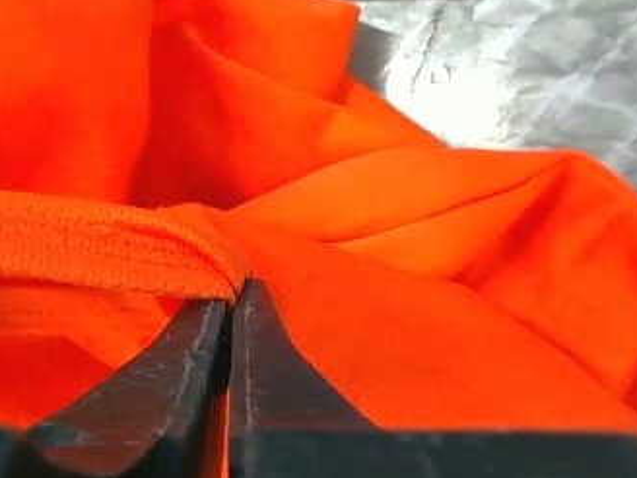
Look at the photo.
How far does pixel [569, 307] lie from the point of view of this shot?
=> Pixel [569, 307] has a depth from the camera of 24.4 cm.
Please tell me the depth of pixel [249, 280] as seen from the camera.
=> Looking through the camera, pixel [249, 280] is about 14.3 cm away.
If you measured straight from pixel [107, 251] to pixel [420, 10] with a ruler, what would you get?
=> The distance of pixel [107, 251] from pixel [420, 10] is about 18.9 cm.
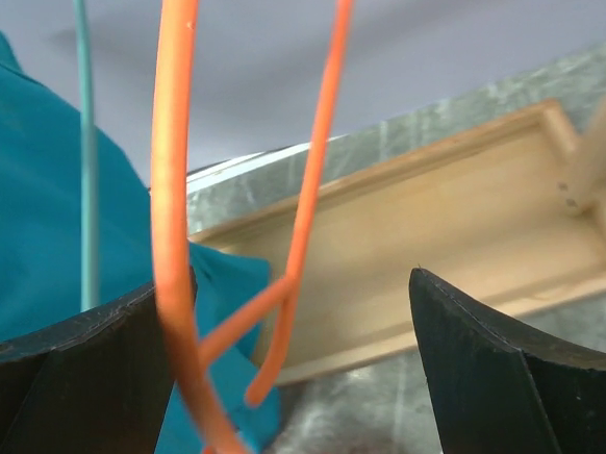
How far does pixel [381, 73] lie from the point of view of this shot?
=> Pixel [381, 73] has a depth from the camera of 55.3 cm.
Please tell me the depth of pixel [587, 64] as seen from the camera.
=> Looking through the camera, pixel [587, 64] is about 54.8 cm away.
If you measured straight from pixel [510, 131] to pixel [22, 188] with a ruler, what would you get?
=> The distance of pixel [510, 131] from pixel [22, 188] is about 53.5 cm.
